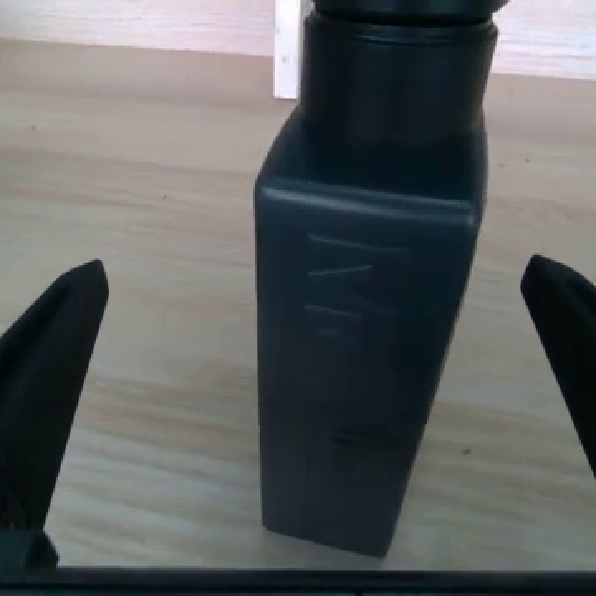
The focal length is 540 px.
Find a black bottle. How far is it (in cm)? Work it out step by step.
Pixel: (371, 182)
Edges: (256, 258), (465, 280)
Span in the image = sqrt((465 - 256)^2 + (280 - 258)^2) = 210 px
Physical span ≈ 3.2 cm
Distance = focal length * physical span / span in the image = 540 * 3.2 / 210 = 8.2 cm
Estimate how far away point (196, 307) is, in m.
0.216
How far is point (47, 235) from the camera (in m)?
0.258
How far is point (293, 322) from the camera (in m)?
0.093
